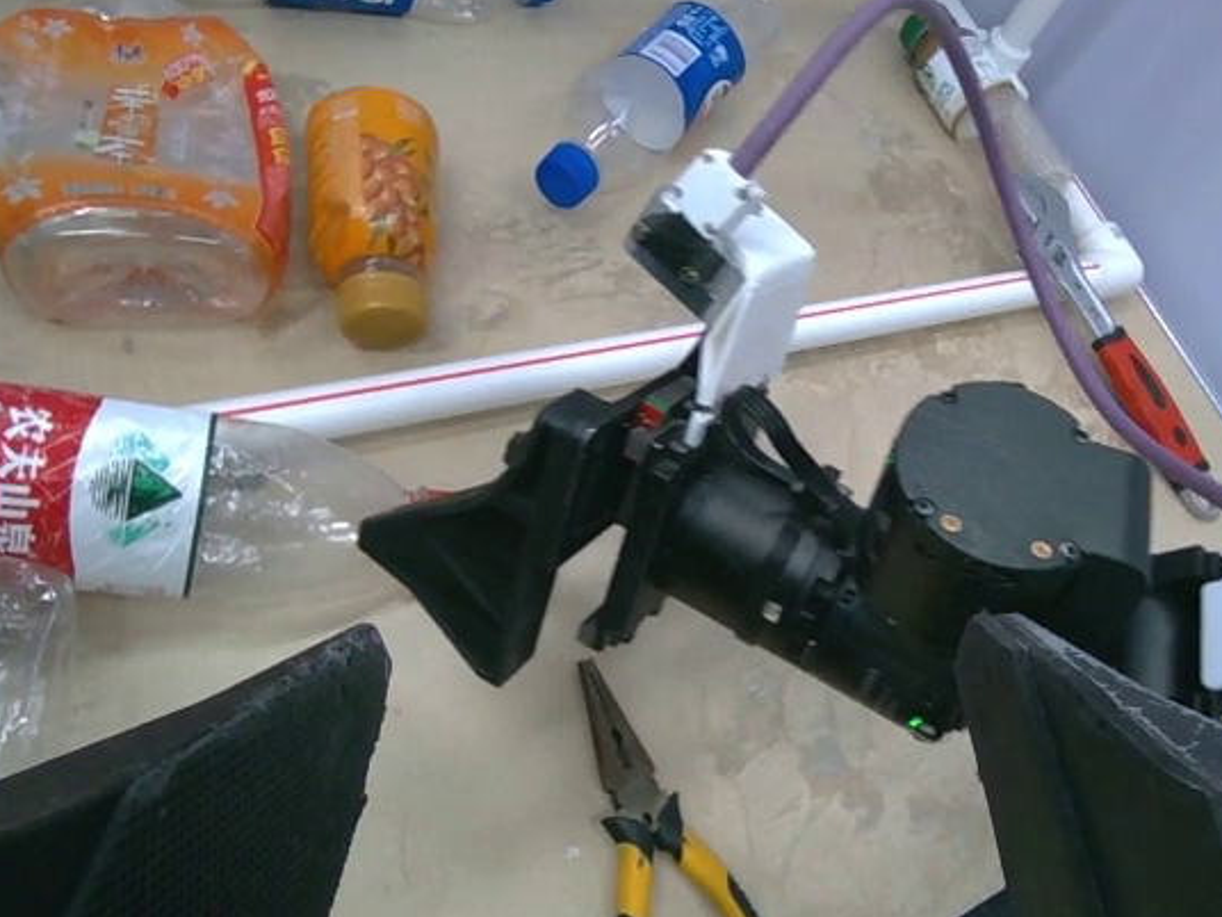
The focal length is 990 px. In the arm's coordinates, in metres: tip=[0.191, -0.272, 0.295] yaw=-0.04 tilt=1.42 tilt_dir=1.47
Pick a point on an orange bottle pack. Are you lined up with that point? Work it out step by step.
Orange bottle pack: at (126, 112)
Spot straight below the gripper: (455, 909)
Offset right in the picture ≈ -0.194 m
Offset up in the picture ≈ 0.299 m
Picture right, in the arm's axes = (cos(yaw), sin(yaw)) = (cos(-0.04), sin(-0.04)) = (0.999, -0.040)
Picture up, in the arm's axes = (-sin(yaw), cos(yaw)) = (0.040, 0.999)
Move = offset right · picture right + offset up · picture up = -0.194 · (0.999, -0.040) + 0.299 · (0.040, 0.999) = (-0.182, 0.306) m
New position = tip + move = (0.191, -0.272) + (-0.182, 0.306) = (0.009, 0.034) m
Length of the move = √((-0.182)² + 0.306²) = 0.356 m
Lined up (within 0.02 m)? 0.356 ≥ 0.02, so no
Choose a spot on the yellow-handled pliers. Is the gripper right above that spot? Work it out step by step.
Yellow-handled pliers: at (644, 824)
Spot straight below the gripper: (455, 909)
Offset right in the picture ≈ 0.069 m
Offset up in the picture ≈ 0.035 m
Picture right, in the arm's axes = (cos(yaw), sin(yaw)) = (cos(-0.04), sin(-0.04)) = (0.999, -0.040)
Picture up, in the arm's axes = (-sin(yaw), cos(yaw)) = (0.040, 0.999)
Move = offset right · picture right + offset up · picture up = 0.069 · (0.999, -0.040) + 0.035 · (0.040, 0.999) = (0.070, 0.032) m
New position = tip + move = (0.191, -0.272) + (0.070, 0.032) = (0.261, -0.240) m
Length of the move = √(0.070² + 0.032²) = 0.077 m
Lined up (within 0.02 m)? 0.077 ≥ 0.02, so no
